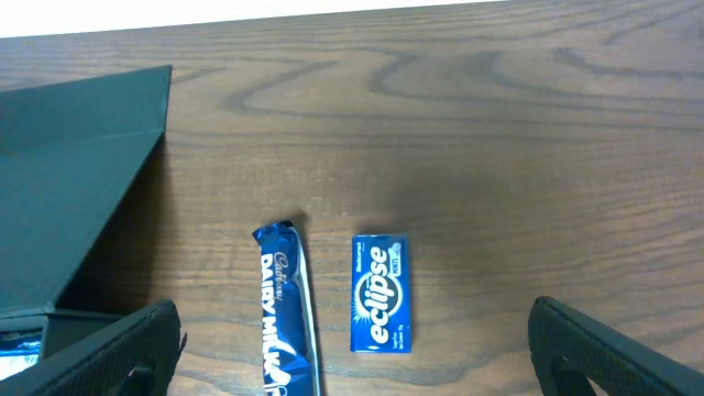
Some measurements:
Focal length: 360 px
<question>If the gripper moves 35cm in the direction it points, is it still short of the lid seen at (81, 127), or not?</question>
<answer>no</answer>
<question>How far laterally do the gripper fingers have to travel to be aligned with the lid seen at (81, 127)?</question>
<answer>left: 25.7cm</answer>
